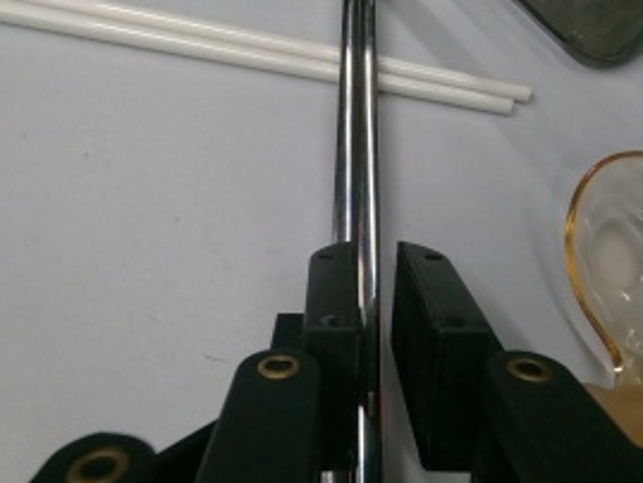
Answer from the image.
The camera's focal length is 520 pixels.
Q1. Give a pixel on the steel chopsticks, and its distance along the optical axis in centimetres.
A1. x=357, y=139, 13.3 cm

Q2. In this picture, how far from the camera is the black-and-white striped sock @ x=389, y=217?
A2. not in this picture

